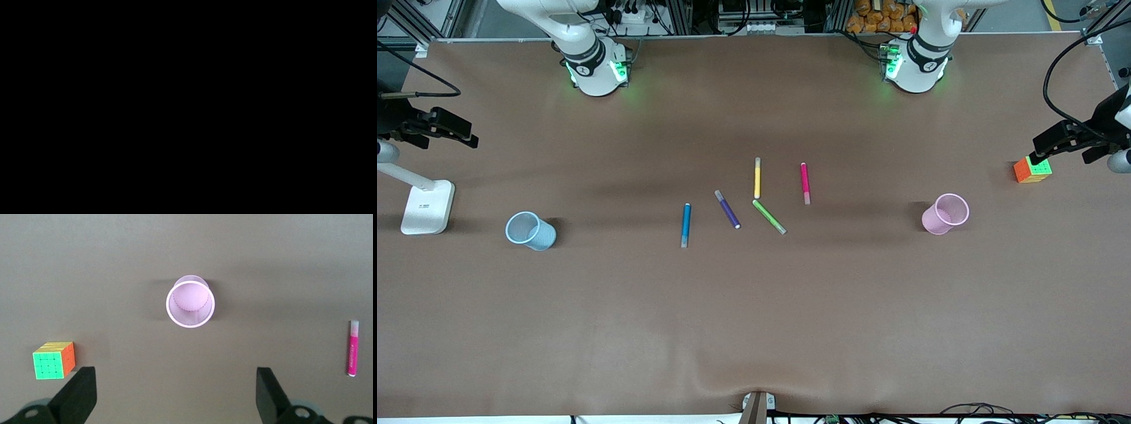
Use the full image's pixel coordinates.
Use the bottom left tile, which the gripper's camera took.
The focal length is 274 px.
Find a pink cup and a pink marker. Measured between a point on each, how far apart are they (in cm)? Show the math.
Pink cup: at (190, 301), depth ≈ 59.3 cm
Pink marker: at (351, 348), depth ≈ 61.9 cm
Gap in the image plane ≈ 38.4 cm
Depth gap = 61.9 − 59.3 = 2.6 cm
Distance = √(gap in the image plane² + depth gap²) = √(38.4² + 2.6²) = 38.5 cm
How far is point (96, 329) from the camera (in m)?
0.614
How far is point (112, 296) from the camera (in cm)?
60.2
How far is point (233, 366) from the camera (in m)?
0.630
